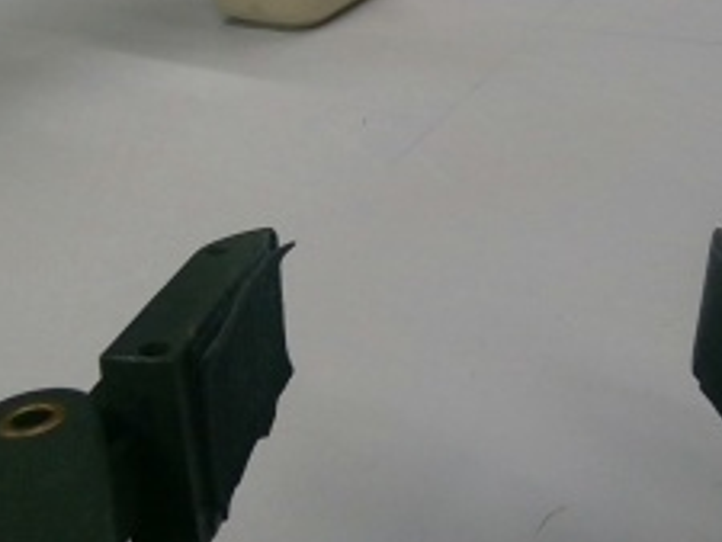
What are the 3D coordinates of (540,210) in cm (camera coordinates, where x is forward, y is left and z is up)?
(22.0, -5.8, 2.0)

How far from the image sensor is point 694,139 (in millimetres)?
233

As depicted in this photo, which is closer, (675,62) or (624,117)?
(624,117)

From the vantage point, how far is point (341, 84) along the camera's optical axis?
1.035ft

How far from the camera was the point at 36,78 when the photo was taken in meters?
0.385

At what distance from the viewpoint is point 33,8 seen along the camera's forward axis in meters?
0.485

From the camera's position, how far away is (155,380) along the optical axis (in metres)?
0.071

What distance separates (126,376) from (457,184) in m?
0.181

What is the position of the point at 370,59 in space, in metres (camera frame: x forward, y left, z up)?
(0.330, -0.005, 0.100)

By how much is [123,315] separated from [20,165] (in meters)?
0.130

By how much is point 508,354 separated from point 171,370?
12.2cm

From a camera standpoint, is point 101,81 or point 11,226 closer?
point 11,226

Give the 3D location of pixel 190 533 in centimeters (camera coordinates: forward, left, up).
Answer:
(7.6, 1.8, -2.8)

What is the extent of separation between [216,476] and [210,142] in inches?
9.22

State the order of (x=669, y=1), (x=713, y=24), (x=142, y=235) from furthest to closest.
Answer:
(x=669, y=1) > (x=713, y=24) > (x=142, y=235)

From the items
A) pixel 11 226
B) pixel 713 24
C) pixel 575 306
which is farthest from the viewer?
pixel 713 24

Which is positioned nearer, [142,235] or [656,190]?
[656,190]

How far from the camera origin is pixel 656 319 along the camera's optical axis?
0.578 ft

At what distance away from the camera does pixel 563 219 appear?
0.214 metres

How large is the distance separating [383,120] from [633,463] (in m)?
0.177

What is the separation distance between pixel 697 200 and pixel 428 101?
12.1cm

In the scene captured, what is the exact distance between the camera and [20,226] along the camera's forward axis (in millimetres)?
271

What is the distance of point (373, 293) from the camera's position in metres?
0.205
